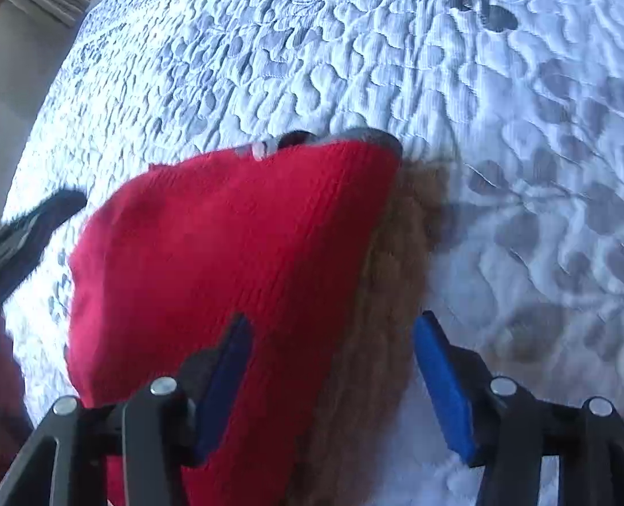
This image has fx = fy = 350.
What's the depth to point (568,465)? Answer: 2 in
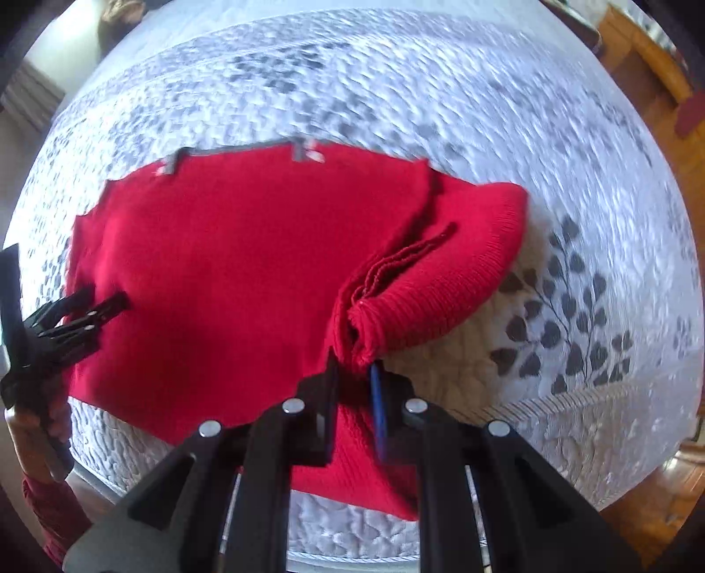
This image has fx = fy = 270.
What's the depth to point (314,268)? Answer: 7 in
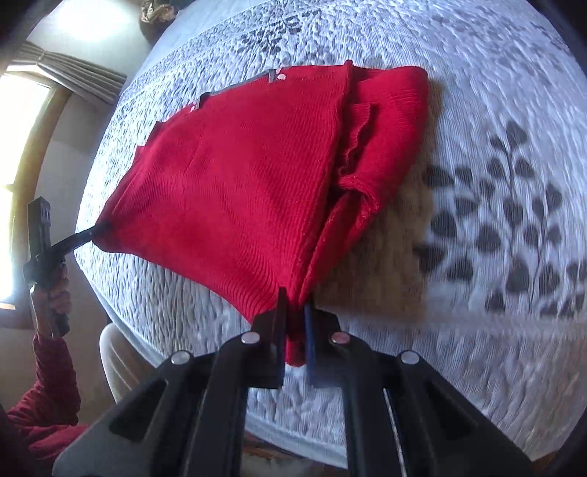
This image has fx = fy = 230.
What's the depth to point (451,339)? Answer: 5 in
